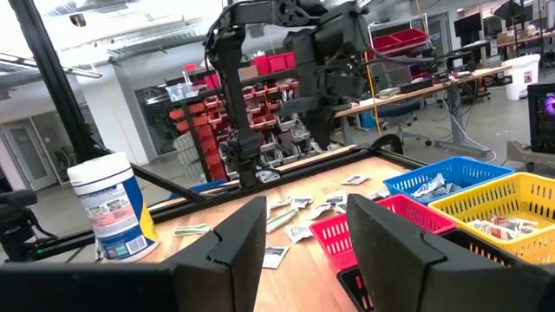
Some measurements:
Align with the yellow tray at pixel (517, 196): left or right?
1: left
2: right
2
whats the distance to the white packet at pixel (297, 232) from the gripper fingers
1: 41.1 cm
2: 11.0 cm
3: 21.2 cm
1
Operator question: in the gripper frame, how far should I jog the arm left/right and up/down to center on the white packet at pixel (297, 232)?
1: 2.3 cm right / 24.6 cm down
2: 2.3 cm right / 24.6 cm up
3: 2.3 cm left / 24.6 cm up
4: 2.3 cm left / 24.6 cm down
1
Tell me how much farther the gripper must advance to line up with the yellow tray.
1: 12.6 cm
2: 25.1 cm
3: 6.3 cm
2
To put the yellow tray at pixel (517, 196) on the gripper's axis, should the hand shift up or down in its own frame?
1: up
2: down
2
